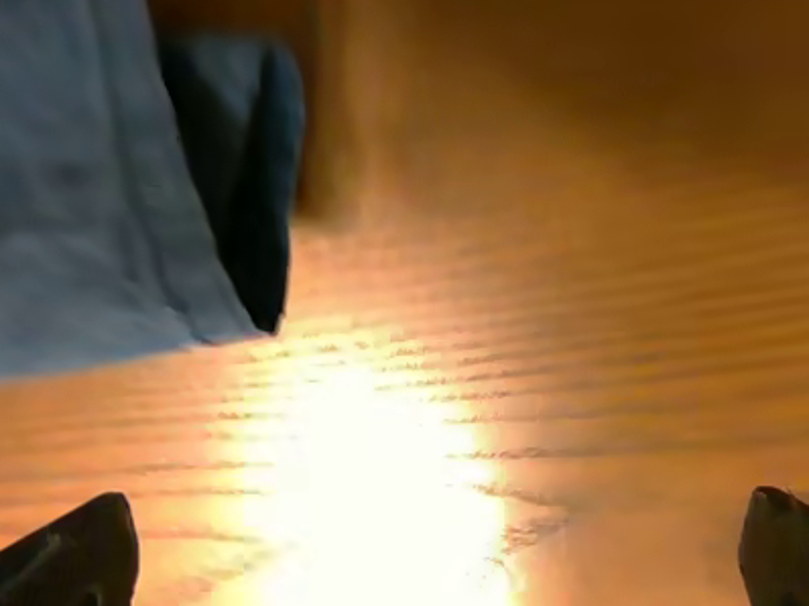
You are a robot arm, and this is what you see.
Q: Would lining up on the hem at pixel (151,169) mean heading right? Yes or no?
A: No
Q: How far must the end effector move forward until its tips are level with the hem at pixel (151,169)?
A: 9.1 centimeters.
